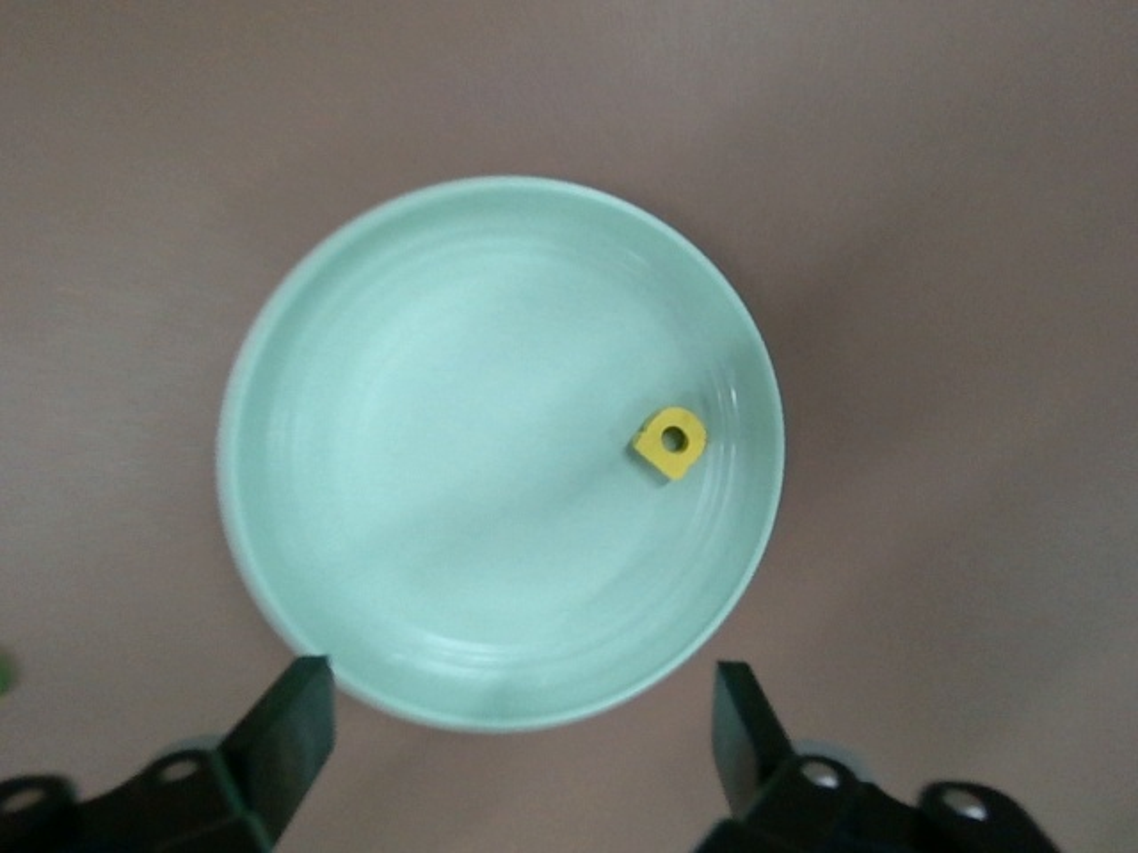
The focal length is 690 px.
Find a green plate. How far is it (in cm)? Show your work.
Position in the image: (356, 534)
Edge pixels: (217, 454), (783, 454)
Apparent size = 783 - 217 = 566 px
Actual size ~ 19.9 cm
Distance = focal length * actual size / apparent size = 690 * 19.9 / 566 = 24.3 cm
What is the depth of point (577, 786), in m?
0.297
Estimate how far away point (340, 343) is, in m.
0.241
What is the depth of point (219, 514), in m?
0.254
